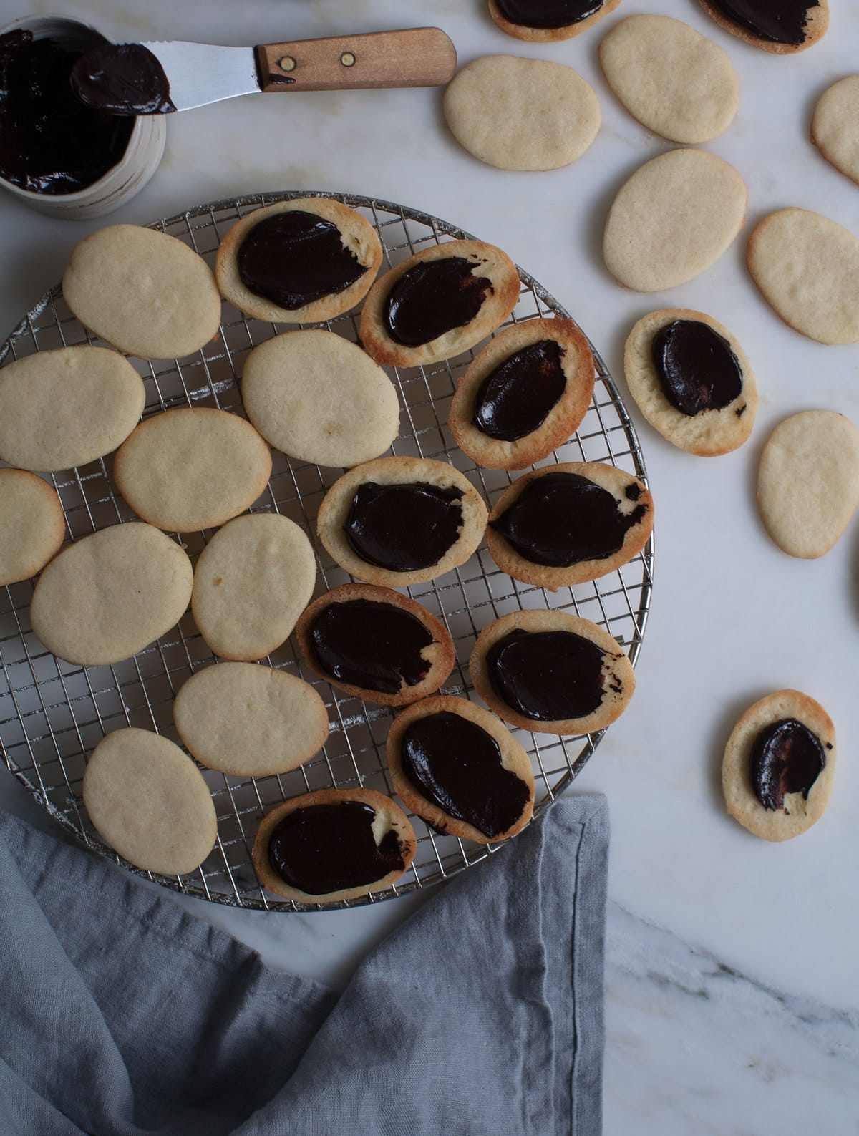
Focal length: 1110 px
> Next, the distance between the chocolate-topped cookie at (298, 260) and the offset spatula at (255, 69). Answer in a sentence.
A string stretched from the chocolate-topped cookie at (298, 260) to the offset spatula at (255, 69) would measure 97 millimetres.
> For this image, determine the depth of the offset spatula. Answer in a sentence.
The offset spatula appears at a camera distance of 515 millimetres.
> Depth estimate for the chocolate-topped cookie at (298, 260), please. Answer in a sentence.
The distance between the lens and the chocolate-topped cookie at (298, 260) is 499 millimetres.
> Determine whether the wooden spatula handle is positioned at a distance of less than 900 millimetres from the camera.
Yes
